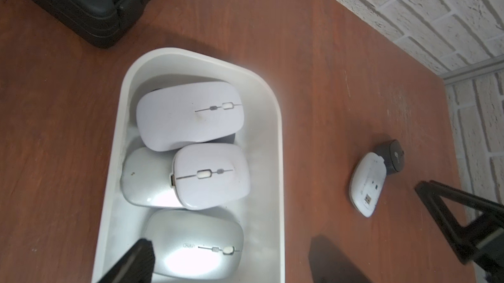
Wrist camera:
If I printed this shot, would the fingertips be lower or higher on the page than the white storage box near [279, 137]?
lower
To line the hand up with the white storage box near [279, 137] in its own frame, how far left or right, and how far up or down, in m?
0.050 m to the right, 0.032 m down
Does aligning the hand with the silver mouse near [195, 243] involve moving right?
no
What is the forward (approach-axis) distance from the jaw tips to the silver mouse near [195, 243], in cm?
~7.5 cm
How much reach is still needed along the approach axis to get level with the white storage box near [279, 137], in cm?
~14.0 cm
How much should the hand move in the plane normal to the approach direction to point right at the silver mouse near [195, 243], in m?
0.038 m to the left, 0.106 m down
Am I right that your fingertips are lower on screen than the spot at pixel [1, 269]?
no
